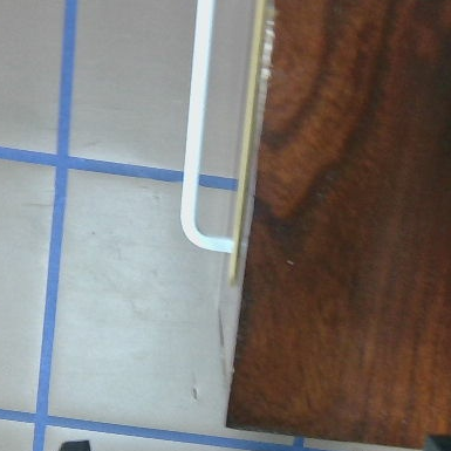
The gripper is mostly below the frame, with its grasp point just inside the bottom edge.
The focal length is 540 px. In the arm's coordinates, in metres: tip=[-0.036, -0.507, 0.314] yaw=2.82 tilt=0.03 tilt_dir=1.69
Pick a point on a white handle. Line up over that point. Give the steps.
White handle: pixel (220, 244)
Going straight down, the gripper lands at: (235, 339)
Offset right in the image: about -0.004 m
Offset up in the image: about 0.042 m
Image right, in the arm's axes = (cos(yaw), sin(yaw)) = (cos(2.82), sin(2.82)) = (-0.949, 0.316)
Image up, in the arm's axes = (-sin(yaw), cos(yaw)) = (-0.316, -0.949)
Move = offset right * image right + offset up * image up = -0.004 * (-0.949, 0.316) + 0.042 * (-0.316, -0.949) = (-0.009, -0.041) m
Goal = tip + move = (-0.036, -0.507) + (-0.009, -0.041) = (-0.045, -0.548) m
Length of the move = sqrt((-0.009)^2 + (-0.041)^2) = 0.042 m
Already lined up (within 0.02 m)? 0.042 >= 0.02, so no
